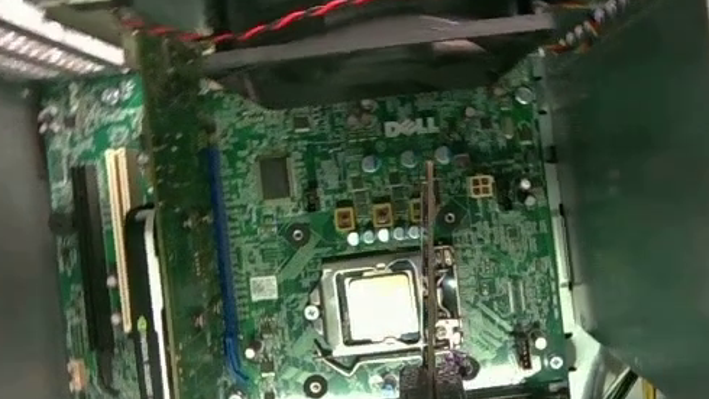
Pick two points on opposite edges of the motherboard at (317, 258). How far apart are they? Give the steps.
Physical size: about 24.3 cm
Edges: (61, 276), (553, 243)
Apparent size = sqrt((553 - 61)^2 + (276 - 243)^2) = 493 px
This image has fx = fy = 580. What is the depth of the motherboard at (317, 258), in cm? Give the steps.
Distance = focal length * physical size / apparent size = 580 * 24.3 / 493 = 28.6 cm
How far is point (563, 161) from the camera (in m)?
0.281
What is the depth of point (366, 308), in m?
0.276
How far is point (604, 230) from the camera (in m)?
0.237
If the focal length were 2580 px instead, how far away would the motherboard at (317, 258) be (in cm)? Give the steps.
Distance = focal length * physical size / apparent size = 2580 * 24.3 / 493 = 127.2 cm
